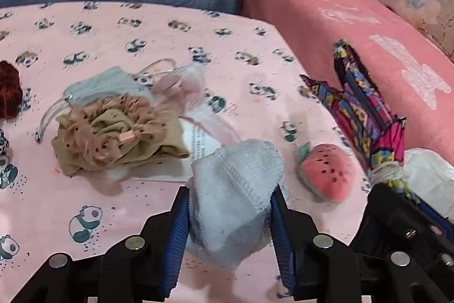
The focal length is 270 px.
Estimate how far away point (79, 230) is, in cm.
16.7
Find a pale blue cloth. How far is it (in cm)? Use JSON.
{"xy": [233, 188], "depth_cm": 10.7}
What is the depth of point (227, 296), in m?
0.17
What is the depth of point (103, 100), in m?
0.20
